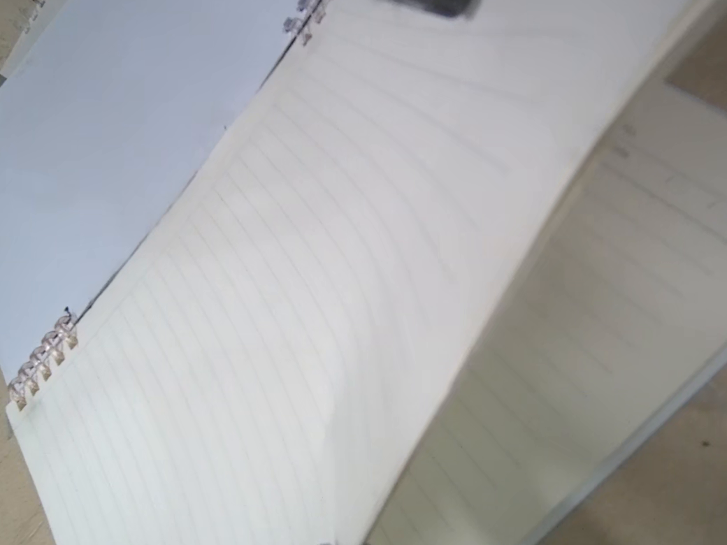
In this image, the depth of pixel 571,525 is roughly 5 inches.
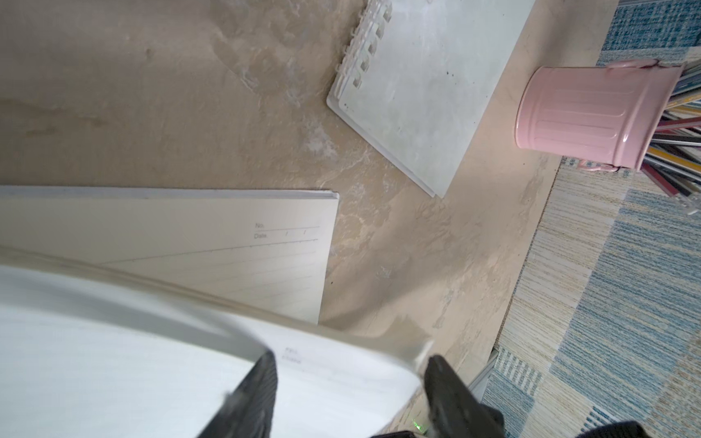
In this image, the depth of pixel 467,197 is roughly 12 inches.
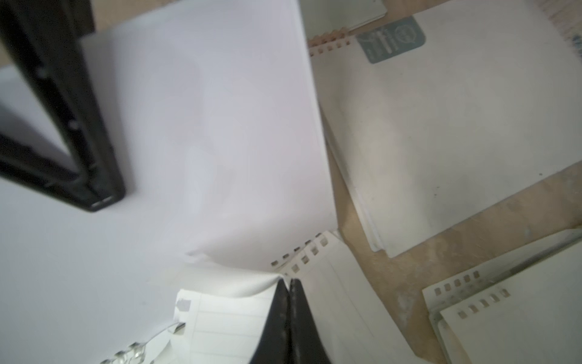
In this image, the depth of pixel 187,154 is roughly 3 inches.
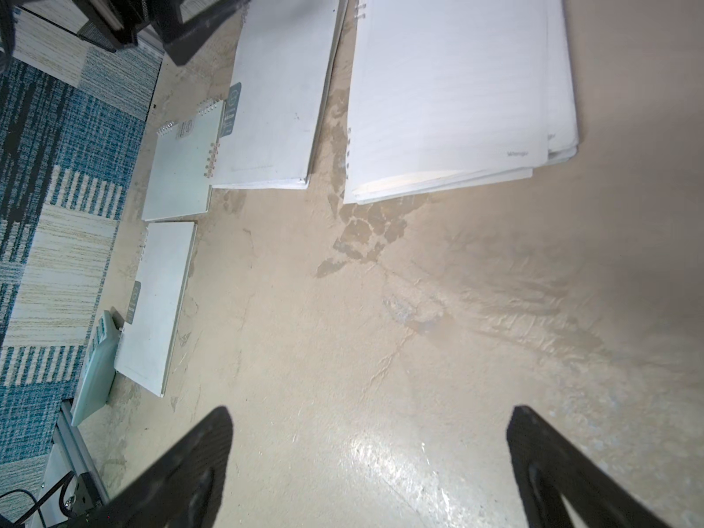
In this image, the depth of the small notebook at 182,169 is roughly 18 inches.
